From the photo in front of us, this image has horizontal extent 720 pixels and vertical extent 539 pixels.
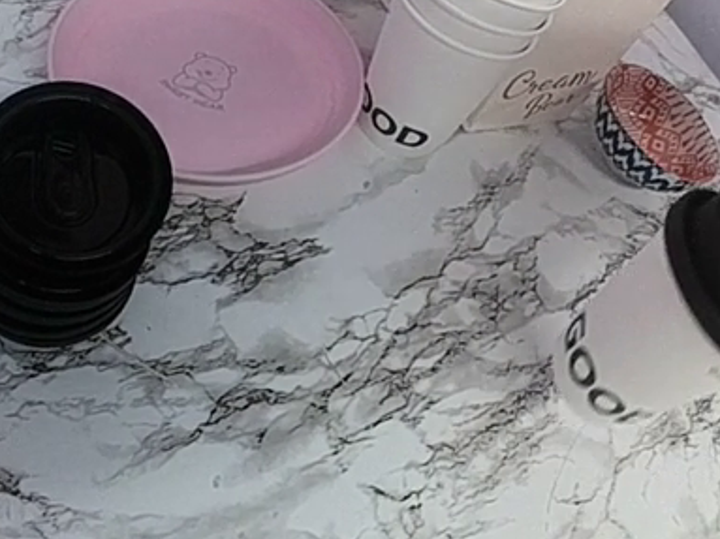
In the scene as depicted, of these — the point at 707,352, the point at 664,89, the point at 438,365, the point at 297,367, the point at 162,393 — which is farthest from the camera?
the point at 664,89

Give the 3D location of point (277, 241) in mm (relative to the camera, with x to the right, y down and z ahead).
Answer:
(-46, -16, 350)

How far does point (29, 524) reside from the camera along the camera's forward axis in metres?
0.241

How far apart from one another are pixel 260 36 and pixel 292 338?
0.217 meters

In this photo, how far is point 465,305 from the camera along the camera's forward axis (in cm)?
37.2

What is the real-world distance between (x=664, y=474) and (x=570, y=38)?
0.940 feet

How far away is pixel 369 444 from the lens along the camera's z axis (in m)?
0.313

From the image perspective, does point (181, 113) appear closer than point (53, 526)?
No

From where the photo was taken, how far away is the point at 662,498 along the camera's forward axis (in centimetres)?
35.2

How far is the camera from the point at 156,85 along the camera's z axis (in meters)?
0.367

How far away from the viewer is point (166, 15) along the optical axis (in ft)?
1.294

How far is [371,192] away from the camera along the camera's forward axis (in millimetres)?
388

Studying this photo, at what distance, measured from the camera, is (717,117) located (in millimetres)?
599

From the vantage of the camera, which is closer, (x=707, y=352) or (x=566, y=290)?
(x=707, y=352)

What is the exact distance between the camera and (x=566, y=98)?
0.455m

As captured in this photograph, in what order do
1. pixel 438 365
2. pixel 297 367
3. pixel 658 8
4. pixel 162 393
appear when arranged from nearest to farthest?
pixel 162 393 < pixel 297 367 < pixel 438 365 < pixel 658 8

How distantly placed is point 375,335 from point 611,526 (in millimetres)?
181

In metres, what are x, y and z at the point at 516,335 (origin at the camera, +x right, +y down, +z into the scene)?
(0.094, 0.040, 0.374)

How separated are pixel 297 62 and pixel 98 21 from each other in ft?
0.450

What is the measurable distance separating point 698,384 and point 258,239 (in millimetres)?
236

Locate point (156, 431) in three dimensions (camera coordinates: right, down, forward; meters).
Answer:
(-0.095, 0.076, 0.282)

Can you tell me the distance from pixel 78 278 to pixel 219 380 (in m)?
0.095

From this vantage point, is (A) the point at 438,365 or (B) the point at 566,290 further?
(B) the point at 566,290
